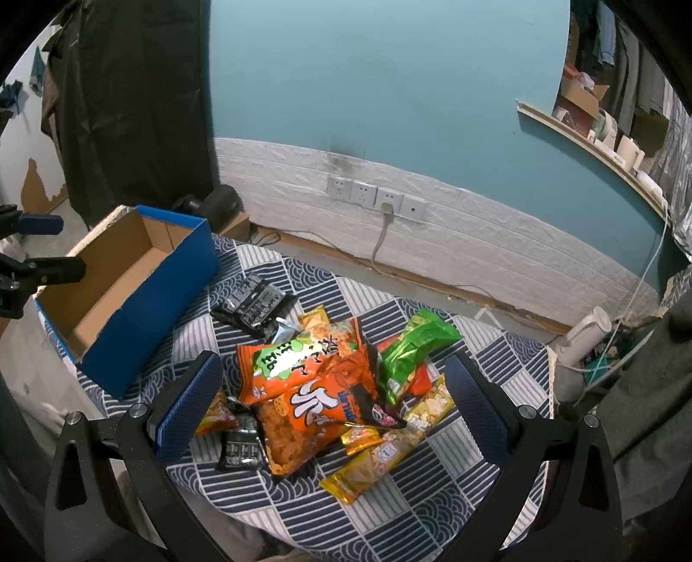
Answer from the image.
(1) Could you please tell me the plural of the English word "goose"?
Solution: Geese
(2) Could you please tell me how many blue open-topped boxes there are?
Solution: There is one blue open-topped box.
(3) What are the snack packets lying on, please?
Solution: They are lying on a dark blue and white patterned cloth.
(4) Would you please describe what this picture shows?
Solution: A pile of colourful snack packets lies on a patterned cloth beside an open box, with gripper jaws in the foreground and a blue and white wall behind.
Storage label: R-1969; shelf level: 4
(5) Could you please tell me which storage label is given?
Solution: R-1969
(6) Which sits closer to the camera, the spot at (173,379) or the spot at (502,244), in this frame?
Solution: spot at (173,379)
